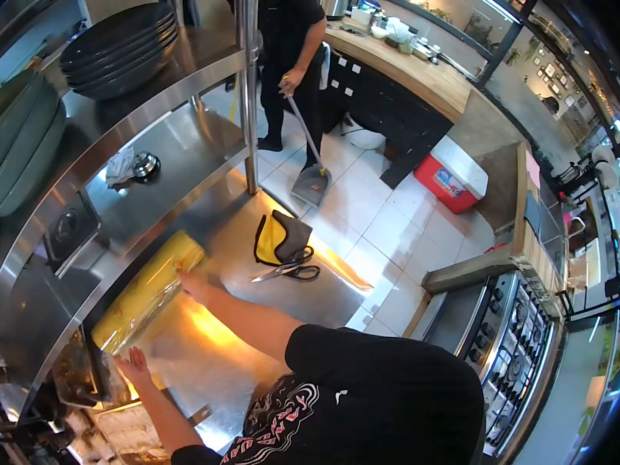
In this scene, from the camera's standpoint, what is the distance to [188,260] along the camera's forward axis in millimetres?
582

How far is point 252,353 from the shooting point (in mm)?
607

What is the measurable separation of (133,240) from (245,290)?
0.35 meters

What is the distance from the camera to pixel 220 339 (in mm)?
596

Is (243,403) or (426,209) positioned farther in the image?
(426,209)

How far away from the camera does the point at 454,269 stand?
130.2 centimetres

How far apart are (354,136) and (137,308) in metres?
1.93

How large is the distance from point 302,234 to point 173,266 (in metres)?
0.39

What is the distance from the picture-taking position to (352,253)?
1606 mm

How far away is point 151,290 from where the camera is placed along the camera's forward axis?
20.94 inches

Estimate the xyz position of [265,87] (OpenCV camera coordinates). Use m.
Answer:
(-0.251, -0.882, 1.247)

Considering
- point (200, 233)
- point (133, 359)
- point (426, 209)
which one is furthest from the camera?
point (426, 209)

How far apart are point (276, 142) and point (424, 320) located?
5.213 feet

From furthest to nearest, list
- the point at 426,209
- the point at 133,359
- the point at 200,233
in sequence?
the point at 426,209, the point at 200,233, the point at 133,359

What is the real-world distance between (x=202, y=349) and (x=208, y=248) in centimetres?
31.5

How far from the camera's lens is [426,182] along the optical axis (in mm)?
1811

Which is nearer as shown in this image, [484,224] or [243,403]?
[243,403]

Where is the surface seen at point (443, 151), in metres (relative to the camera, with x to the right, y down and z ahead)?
(1.074, -0.632, 1.610)

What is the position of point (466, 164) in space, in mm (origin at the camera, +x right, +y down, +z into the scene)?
(1292, -549, 1600)

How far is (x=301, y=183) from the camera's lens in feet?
5.31

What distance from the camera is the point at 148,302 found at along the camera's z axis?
0.52m

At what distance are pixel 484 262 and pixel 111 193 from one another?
63.90 inches
